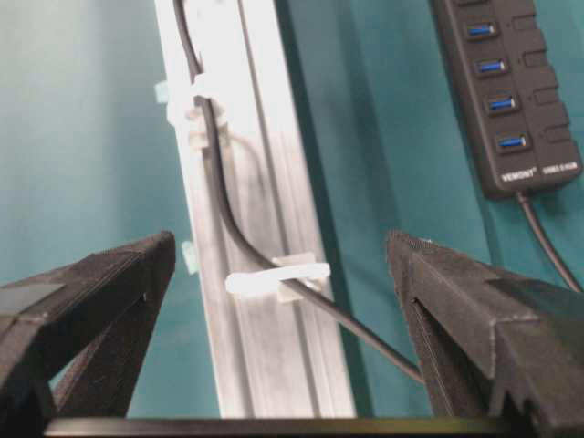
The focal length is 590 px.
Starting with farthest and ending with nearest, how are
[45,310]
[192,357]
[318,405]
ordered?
[192,357]
[318,405]
[45,310]

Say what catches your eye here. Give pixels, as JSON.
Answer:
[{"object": "cable", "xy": [229, 220]}, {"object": "ring", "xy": [274, 278]}]

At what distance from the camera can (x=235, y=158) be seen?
0.288m

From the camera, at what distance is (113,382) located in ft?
0.396

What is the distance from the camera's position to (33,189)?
0.313 metres

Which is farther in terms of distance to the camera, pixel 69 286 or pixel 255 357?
pixel 255 357

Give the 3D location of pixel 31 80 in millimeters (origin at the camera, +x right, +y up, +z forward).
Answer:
(-141, 81, 326)

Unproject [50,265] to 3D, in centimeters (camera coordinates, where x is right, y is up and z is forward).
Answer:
(-12.2, -1.9, 30.5)

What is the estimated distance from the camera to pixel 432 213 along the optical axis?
0.306 metres

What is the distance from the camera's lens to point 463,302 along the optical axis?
0.099 meters

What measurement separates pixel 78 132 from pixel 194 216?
0.089 metres

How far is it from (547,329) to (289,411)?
194 millimetres

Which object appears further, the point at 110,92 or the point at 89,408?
the point at 110,92

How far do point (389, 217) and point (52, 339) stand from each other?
0.775ft

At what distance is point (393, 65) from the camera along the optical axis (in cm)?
32.3

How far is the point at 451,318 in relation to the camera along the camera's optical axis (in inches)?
4.16

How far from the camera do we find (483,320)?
0.090 m

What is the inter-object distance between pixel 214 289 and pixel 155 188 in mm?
70
